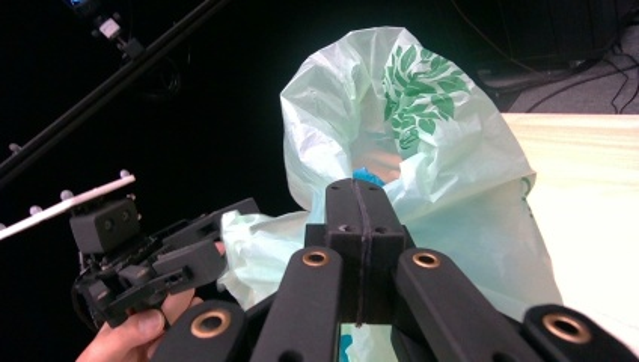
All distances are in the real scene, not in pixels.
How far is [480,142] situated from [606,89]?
155.2 centimetres

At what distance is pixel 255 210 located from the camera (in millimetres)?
273

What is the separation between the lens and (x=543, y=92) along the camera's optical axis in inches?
56.06

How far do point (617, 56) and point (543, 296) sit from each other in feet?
5.66

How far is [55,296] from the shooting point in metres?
0.86

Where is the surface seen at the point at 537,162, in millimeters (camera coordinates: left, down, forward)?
(-260, -22, 388)

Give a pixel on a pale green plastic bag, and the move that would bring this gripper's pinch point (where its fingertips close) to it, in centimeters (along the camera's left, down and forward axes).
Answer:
(422, 151), offset (-4.1, -2.1, 4.5)

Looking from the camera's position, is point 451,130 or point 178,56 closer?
point 451,130

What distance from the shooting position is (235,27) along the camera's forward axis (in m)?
0.93

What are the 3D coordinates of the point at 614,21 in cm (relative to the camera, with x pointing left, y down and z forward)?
(-116.5, -62.7, 129.0)

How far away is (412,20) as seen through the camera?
1255 millimetres

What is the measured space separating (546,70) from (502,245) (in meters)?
1.63

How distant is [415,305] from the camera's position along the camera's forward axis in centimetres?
6.5

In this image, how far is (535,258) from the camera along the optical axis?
5.80 inches

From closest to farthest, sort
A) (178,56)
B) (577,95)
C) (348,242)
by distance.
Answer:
(348,242) < (178,56) < (577,95)

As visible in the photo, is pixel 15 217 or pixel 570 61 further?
pixel 570 61

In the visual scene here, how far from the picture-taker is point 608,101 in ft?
4.02

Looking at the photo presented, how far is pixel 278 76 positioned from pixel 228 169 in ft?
1.09
